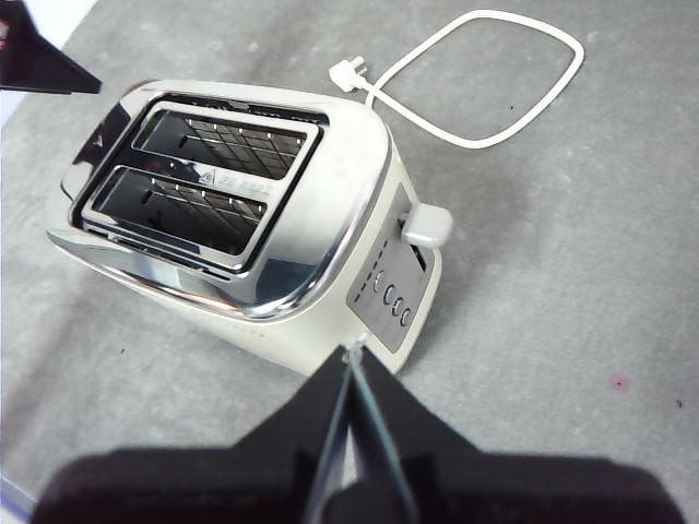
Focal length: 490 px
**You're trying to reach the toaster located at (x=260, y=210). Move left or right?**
left

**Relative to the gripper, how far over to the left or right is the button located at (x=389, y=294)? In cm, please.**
right: 2.0 cm

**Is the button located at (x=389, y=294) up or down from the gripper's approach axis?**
down

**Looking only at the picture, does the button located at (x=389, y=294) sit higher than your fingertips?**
yes

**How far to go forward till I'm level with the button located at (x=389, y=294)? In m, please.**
approx. 0.189 m

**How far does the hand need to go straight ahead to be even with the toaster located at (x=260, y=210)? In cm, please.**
approx. 19.2 cm

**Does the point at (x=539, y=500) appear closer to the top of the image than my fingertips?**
no

